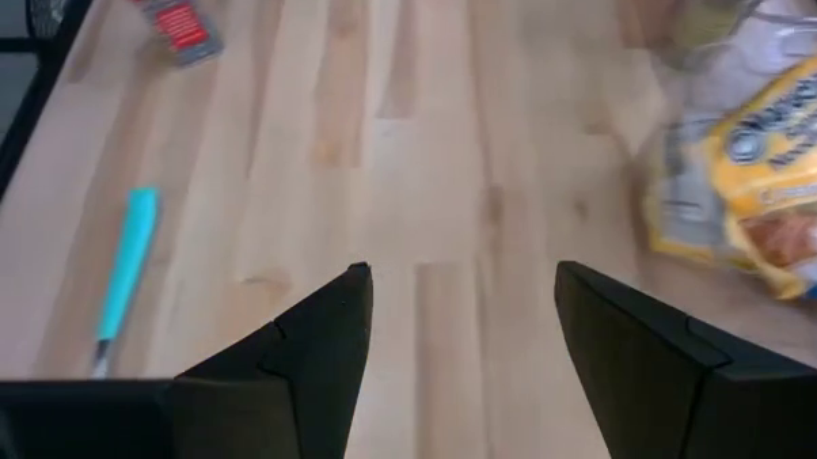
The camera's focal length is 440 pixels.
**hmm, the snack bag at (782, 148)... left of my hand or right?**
To line up with the snack bag at (782, 148), the gripper must shift right.

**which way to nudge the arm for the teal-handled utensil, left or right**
The lateral correction needed for the teal-handled utensil is to the left.

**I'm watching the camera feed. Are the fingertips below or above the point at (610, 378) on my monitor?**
The fingertips appear above the point at (610, 378) in the picture.

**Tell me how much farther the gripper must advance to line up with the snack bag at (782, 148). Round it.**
Moving straight along its axis, the tool tip reaches the level of the snack bag at (782, 148) after 6in.

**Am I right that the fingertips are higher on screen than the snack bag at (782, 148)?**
No.

